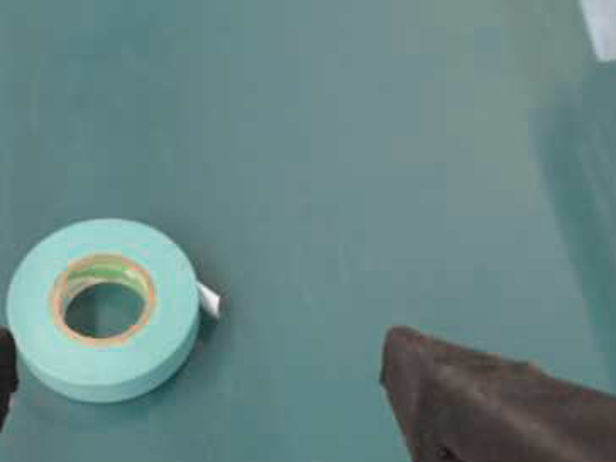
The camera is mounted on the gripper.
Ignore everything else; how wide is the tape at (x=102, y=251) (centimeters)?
5.2
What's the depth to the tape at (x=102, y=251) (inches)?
12.2
